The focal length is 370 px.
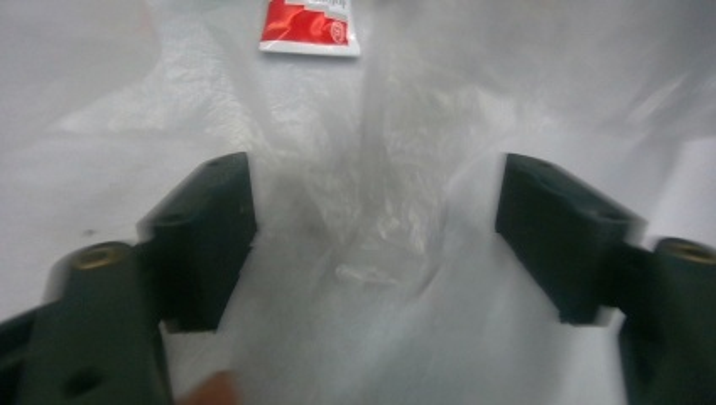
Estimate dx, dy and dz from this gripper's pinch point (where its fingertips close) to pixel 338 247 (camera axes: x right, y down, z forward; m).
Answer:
(-0.010, 0.017, -0.006)

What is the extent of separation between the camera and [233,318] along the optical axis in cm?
9.1

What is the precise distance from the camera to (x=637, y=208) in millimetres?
118

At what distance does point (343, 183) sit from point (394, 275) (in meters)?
0.031

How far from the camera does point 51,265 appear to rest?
91 millimetres

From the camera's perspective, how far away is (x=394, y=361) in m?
0.091

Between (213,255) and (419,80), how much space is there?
0.093 metres

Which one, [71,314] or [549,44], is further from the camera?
[549,44]

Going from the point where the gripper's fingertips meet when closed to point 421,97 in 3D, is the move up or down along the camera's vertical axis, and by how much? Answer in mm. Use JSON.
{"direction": "up", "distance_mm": 32}

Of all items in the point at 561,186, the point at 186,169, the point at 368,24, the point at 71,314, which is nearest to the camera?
the point at 71,314

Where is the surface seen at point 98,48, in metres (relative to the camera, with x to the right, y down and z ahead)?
(-0.085, -0.051, 0.119)

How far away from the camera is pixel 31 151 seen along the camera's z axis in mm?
103

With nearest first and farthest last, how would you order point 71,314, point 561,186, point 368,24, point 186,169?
point 71,314
point 561,186
point 186,169
point 368,24

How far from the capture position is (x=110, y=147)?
0.347 ft

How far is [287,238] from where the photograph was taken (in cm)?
10.1

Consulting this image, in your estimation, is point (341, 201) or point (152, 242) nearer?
point (152, 242)

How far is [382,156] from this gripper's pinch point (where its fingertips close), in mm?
13

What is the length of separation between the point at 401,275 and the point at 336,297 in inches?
0.73

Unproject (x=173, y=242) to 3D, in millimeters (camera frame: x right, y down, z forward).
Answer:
(-33, 7, 66)

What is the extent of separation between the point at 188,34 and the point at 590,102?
14.6 cm

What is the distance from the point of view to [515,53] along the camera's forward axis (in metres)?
0.141

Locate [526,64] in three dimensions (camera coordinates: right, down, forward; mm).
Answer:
(64, -53, 139)

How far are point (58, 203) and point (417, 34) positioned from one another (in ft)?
0.420

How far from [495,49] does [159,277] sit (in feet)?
0.448

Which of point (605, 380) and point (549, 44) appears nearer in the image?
point (605, 380)

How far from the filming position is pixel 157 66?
0.390 ft

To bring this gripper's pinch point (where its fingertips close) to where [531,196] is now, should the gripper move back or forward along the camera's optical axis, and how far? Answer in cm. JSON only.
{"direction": "back", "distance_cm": 2.2}
